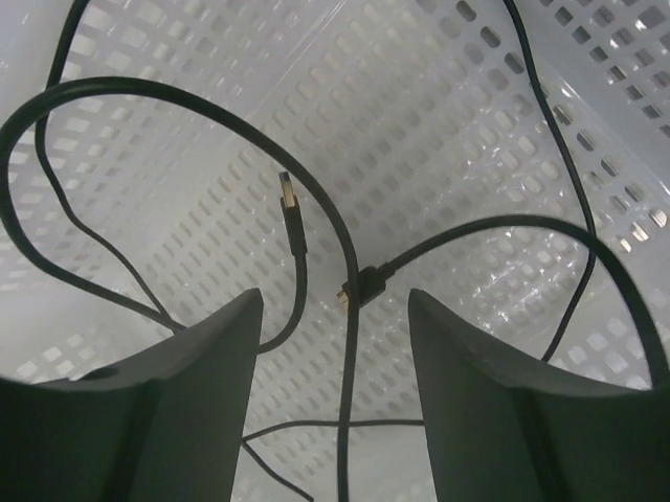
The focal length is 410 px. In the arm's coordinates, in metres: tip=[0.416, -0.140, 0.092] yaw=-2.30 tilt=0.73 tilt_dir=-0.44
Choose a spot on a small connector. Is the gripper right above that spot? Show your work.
Small connector: pixel (373, 277)
Where the gripper would land: (367, 266)
Error right in the image: about 0.004 m
Error up in the image: about -0.006 m
Image right, in the arm's axes = (cos(yaw), sin(yaw)) = (cos(-2.30), sin(-2.30)) = (-0.666, -0.746)
Image up, in the arm's axes = (-sin(yaw), cos(yaw)) = (0.746, -0.666)
Move = error right * image right + error up * image up = 0.004 * (-0.666, -0.746) + (-0.006) * (0.746, -0.666) = (-0.007, 0.001) m
Goal = tip + move = (0.416, -0.140) + (-0.007, 0.001) = (0.409, -0.139) m
Distance to move = sqrt((-0.007)^2 + 0.001^2) = 0.007 m
Lined up (within 0.02 m)? 0.007 < 0.02, so yes
